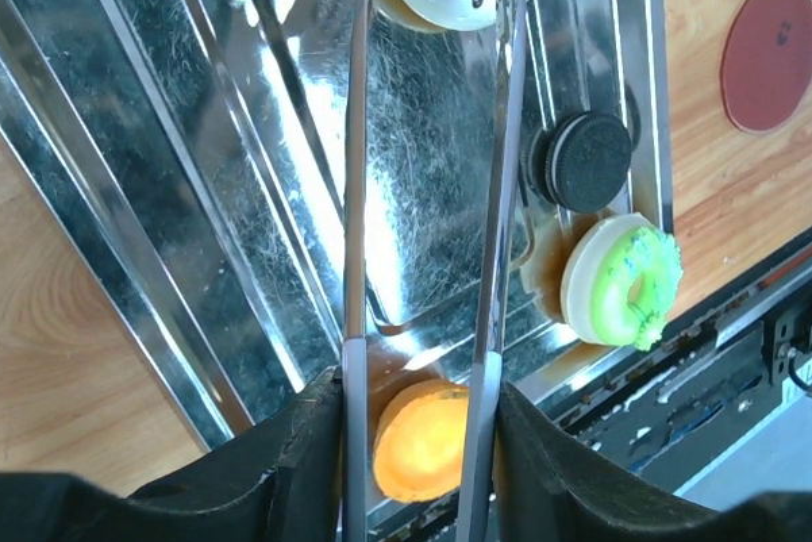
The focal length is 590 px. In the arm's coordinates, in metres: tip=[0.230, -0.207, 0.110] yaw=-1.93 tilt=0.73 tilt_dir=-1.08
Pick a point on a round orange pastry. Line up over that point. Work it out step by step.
Round orange pastry: at (419, 445)
Where the gripper would land: (297, 286)
Error right in the picture ≈ 0.044 m
Error up in the picture ≈ -0.074 m
Picture right, in the arm's axes = (cos(yaw), sin(yaw)) = (cos(-1.93), sin(-1.93)) = (-0.352, -0.936)
Picture up, in the arm's axes = (-sin(yaw), cos(yaw)) = (0.936, -0.352)
Move = error right * picture right + error up * picture up = 0.044 * (-0.352, -0.936) + (-0.074) * (0.936, -0.352) = (-0.085, -0.015) m
New position = tip + move = (0.230, -0.207) + (-0.085, -0.015) = (0.145, -0.222) m
Length of the move = sqrt((-0.085)^2 + (-0.015)^2) = 0.086 m
Lined up already (within 0.02 m)? 0.086 >= 0.02, so no
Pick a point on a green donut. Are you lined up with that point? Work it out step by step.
Green donut: at (642, 260)
Where the gripper would land: (297, 286)
Error right in the picture ≈ 0.160 m
Error up in the picture ≈ -0.001 m
Picture right, in the arm's axes = (cos(yaw), sin(yaw)) = (cos(-1.93), sin(-1.93)) = (-0.352, -0.936)
Picture up, in the arm's axes = (-sin(yaw), cos(yaw)) = (0.936, -0.352)
Move = error right * picture right + error up * picture up = 0.160 * (-0.352, -0.936) + (-0.001) * (0.936, -0.352) = (-0.057, -0.149) m
New position = tip + move = (0.230, -0.207) + (-0.057, -0.149) = (0.173, -0.356) m
Length of the move = sqrt((-0.057)^2 + (-0.149)^2) = 0.160 m
Lined up (within 0.02 m)? 0.160 >= 0.02, so no
